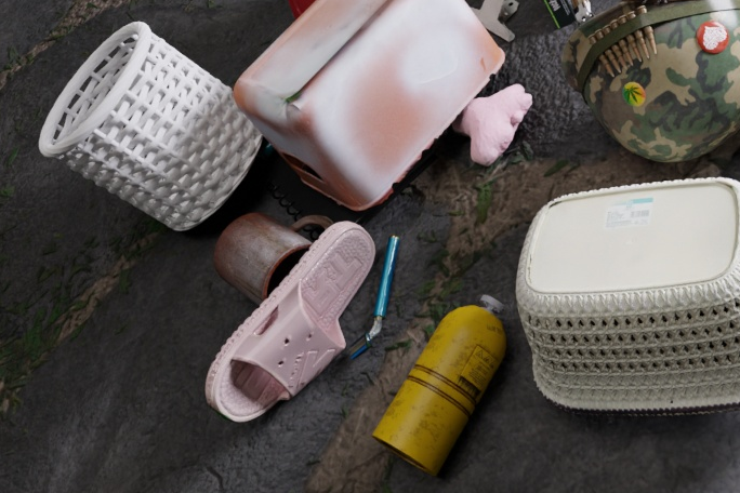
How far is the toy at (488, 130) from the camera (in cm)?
111.7
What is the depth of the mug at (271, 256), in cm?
109.5
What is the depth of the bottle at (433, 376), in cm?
92.5
